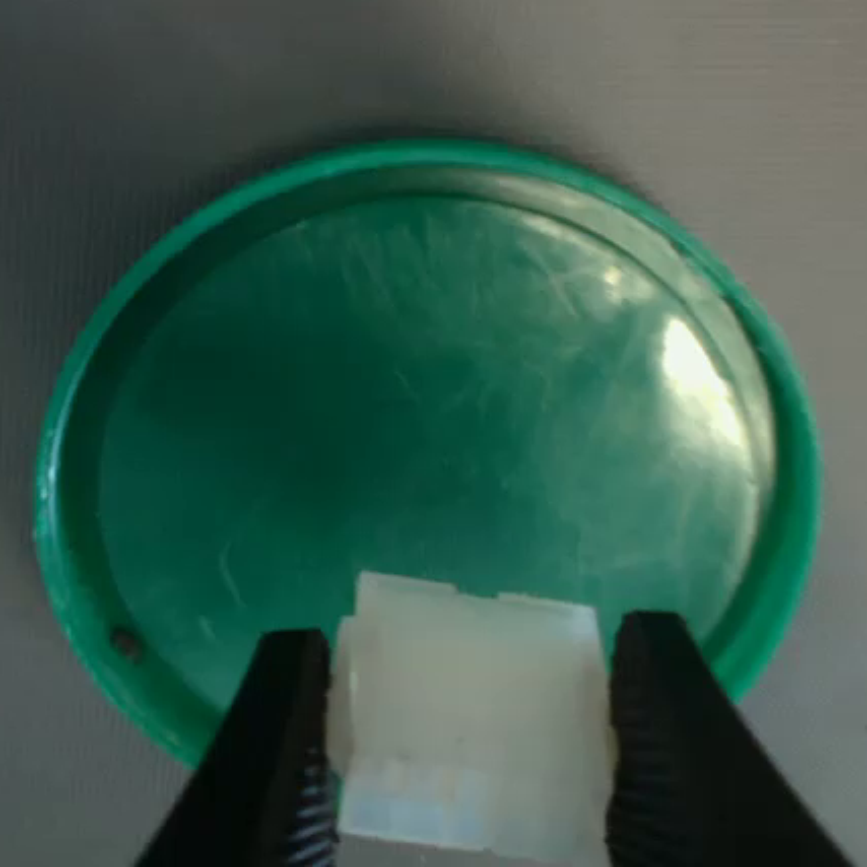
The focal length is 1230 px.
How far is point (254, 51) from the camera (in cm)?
12.9
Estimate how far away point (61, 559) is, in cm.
14.5
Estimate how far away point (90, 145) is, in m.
0.13
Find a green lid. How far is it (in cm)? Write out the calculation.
Location: (431, 258)
Edges: (37, 482), (805, 394)
Size in pixels = sqrt((805 - 37)**2 + (482 - 394)**2) = 773 px
Actual size ~ 8.8 cm
Depth = focal length * actual size / size in pixels = 1230 * 8.8 / 773 = 14.0 cm
